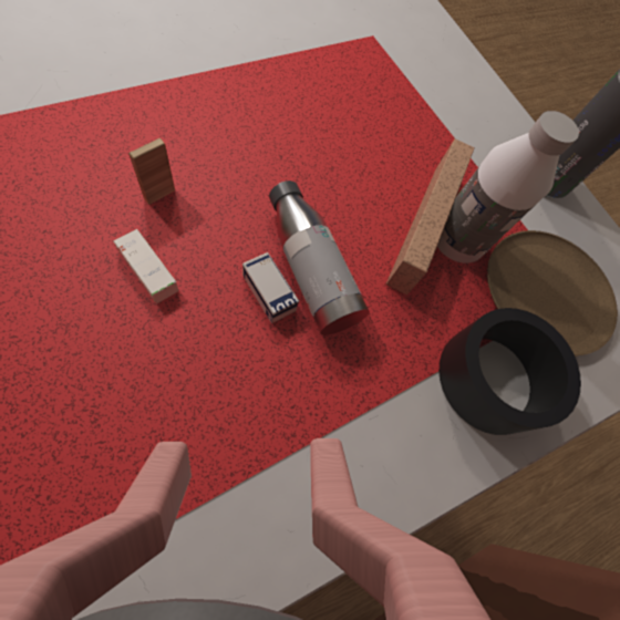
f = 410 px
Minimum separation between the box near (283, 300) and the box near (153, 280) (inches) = 2.2
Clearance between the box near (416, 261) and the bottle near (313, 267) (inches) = 1.6
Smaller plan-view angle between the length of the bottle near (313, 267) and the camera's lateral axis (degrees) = 67
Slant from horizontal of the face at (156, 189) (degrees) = 90
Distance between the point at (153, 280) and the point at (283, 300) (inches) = 4.3
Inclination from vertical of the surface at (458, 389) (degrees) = 0
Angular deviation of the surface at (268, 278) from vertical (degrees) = 90
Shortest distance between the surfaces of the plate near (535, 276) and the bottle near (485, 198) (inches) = 0.2
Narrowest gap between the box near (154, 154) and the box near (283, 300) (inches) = 4.4
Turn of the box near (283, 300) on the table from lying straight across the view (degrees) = 58
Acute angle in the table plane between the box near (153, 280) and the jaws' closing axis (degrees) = 52
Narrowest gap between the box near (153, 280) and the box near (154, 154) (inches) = 1.5
